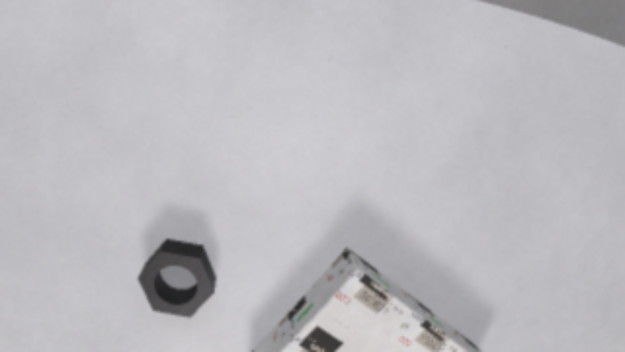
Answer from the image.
distance the nut at (170, 294) to pixel (206, 276)	3.0 centimeters
lens-to-pixel (565, 194) distance	29.4 centimeters
viewer distance to pixel (418, 20)	25.4 centimeters
the nut at (170, 294) depth value	26.4 centimeters
